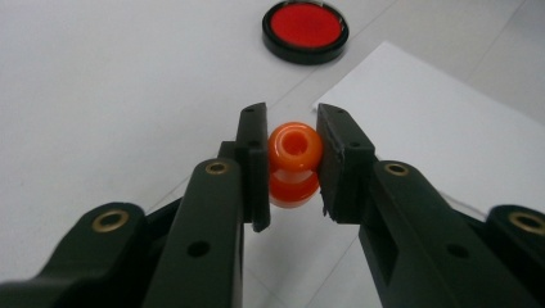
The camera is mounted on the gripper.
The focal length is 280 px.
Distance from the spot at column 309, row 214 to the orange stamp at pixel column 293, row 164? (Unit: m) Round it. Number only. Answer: 0.06
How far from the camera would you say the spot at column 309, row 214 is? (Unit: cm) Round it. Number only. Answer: 15
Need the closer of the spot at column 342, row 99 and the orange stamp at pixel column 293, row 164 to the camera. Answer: orange stamp at pixel column 293, row 164
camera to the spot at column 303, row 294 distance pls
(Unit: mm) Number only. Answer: 128
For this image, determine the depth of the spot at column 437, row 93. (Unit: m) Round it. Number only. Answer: 0.20
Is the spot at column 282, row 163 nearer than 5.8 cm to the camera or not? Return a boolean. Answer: False
